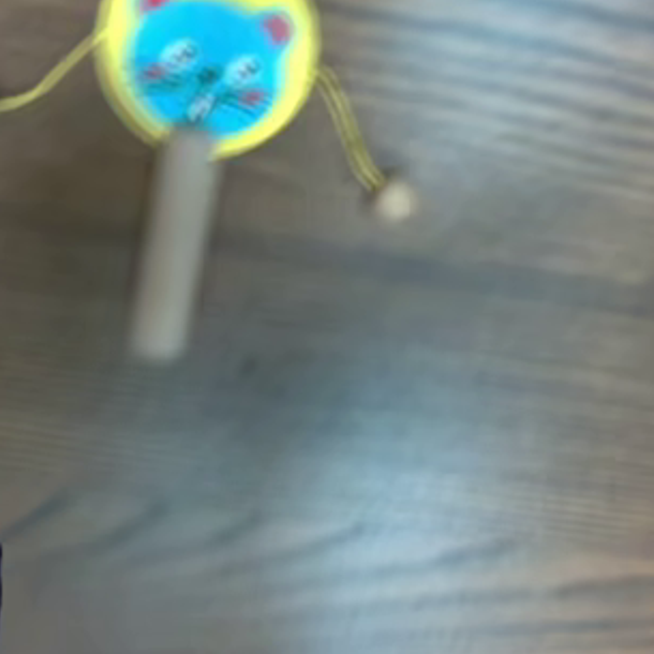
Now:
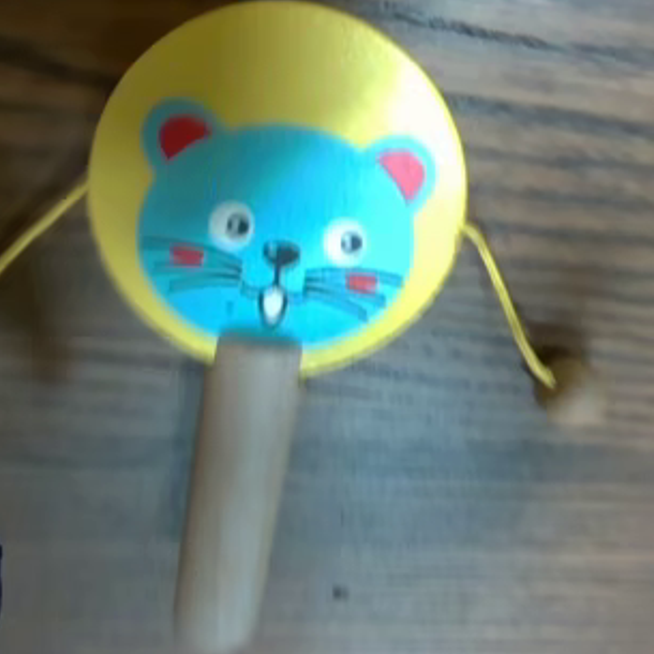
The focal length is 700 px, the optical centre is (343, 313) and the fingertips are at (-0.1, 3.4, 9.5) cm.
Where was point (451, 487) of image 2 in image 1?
[322, 277]
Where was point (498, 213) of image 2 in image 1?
[346, 74]
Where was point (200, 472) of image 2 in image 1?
[151, 218]
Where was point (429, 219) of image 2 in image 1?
[293, 59]
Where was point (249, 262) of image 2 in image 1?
[190, 79]
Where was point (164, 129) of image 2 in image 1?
out of view
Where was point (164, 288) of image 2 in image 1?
[139, 92]
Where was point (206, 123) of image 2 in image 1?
out of view
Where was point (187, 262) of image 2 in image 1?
[155, 76]
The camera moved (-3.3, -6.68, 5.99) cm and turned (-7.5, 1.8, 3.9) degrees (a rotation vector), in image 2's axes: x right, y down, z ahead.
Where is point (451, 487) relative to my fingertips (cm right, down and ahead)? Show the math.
Match in image 1: (322, 277)
Lens distortion: small
With the camera's turn undone = (322, 277) rotated by (7.5, -1.8, -3.9) degrees = (294, 186)
Shift in y = 186 - 487 = -301 px
Pixels from centre = 186 - 313 = -127 px
Depth = (focal length * move down - pixels from centre * move ahead) / shift = (700 * (-6.68) - (-127) * 5.99) / (-301) = (-4676 - (-760.73)) / (-301) = -3915.27 / (-301) = 13.0 cm
Right of the camera = (x - centre x) * depth / focal length = (451 - 343) * 13.0 / 700 = 2.0 cm
Down from the camera = (y - centre y) * depth / focal length = (487 - 313) * 13.0 / 700 = 3.2 cm
From the fingertips = (right, down, depth) - fingertips = (2.0, 3.2, 13.0) - (-0.1, 3.4, 9.5) = (2.1, -0.2, 3.5) cm
Between the fingers? no
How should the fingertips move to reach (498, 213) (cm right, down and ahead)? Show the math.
Match in image 1: (346, 74)
Lens distortion: small
With the camera's turn undone = (346, 74) rotated by (7.5, -1.8, -3.9) degrees = (303, -33)
Shift in y = -33 - 213 = -246 px
Pixels from centre = -33 - 313 = -346 px
Depth = (focal length * move down - pixels from centre * move ahead) / shift = (700 * (-6.68) - (-346) * 5.99) / (-246) = (-4676 - (-2072.54)) / (-246) = -2603.46 / (-246) = 10.6 cm
Right of the camera = (x - centre x) * depth / focal length = (498 - 343) * 10.6 / 700 = 2.3 cm
Down from the camera = (y - centre y) * depth / focal length = (213 - 313) * 10.6 / 700 = -1.5 cm
From the fingertips = (right, down, depth) - fingertips = (2.3, -1.5, 10.6) - (-0.1, 3.4, 9.5) = (2.4, -4.9, 1.1) cm
Between the fingers? no
